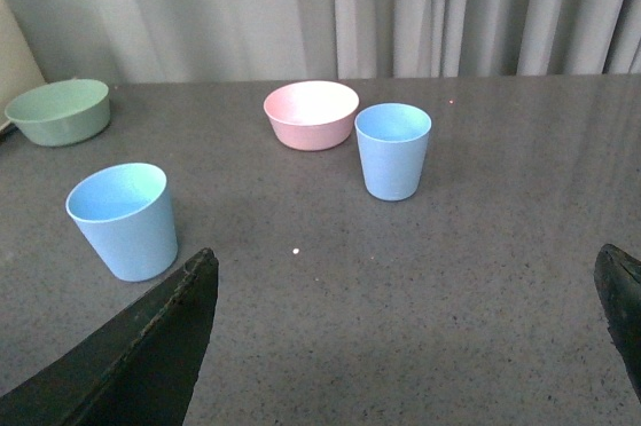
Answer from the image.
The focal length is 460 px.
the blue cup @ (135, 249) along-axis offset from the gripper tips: 0.206 metres
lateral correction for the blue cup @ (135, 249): left
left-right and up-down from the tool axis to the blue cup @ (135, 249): left by 0.197 metres, then down by 0.181 metres
